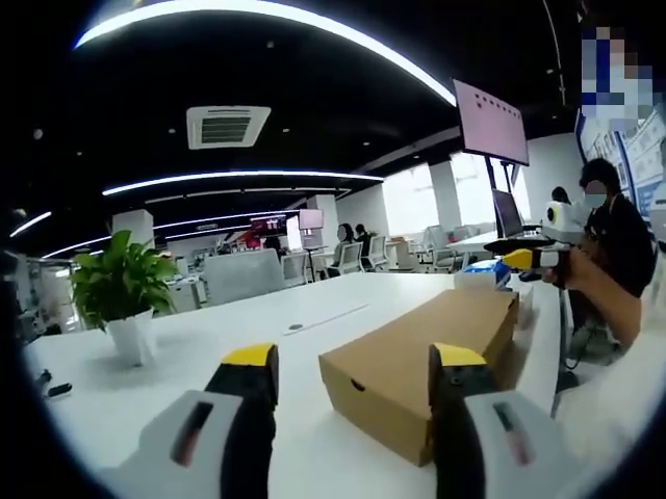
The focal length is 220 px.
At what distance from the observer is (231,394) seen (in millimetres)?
58

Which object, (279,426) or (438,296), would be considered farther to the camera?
(438,296)

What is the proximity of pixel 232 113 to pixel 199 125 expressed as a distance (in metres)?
0.42

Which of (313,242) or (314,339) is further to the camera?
(313,242)

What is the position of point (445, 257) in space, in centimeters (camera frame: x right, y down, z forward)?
(128.5, 6.6, 270.3)

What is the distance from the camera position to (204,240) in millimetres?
4716

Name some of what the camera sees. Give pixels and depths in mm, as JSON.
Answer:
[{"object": "closed brown shoe box", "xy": [401, 353], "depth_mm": 213}, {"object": "white table", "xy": [177, 364], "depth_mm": 340}]

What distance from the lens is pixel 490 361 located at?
0.19 m

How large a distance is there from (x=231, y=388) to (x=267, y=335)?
20.92 inches

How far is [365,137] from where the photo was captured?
3531 mm

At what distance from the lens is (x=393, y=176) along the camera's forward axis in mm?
5413

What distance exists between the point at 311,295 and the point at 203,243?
518.0cm

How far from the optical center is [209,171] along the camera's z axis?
3094mm

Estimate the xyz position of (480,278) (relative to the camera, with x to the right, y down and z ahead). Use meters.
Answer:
(0.260, 0.051, 0.376)

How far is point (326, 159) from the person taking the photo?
164.13 inches

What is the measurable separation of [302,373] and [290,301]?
557 mm

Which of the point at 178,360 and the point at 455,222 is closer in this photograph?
the point at 178,360

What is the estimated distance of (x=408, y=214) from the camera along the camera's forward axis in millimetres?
5275
